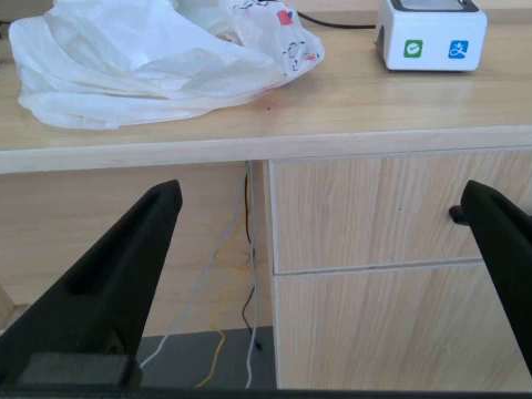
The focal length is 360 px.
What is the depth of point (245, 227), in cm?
92.5
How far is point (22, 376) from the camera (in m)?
0.058
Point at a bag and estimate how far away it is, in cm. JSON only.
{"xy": [126, 61], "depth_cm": 23.6}
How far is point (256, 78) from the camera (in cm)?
30.3
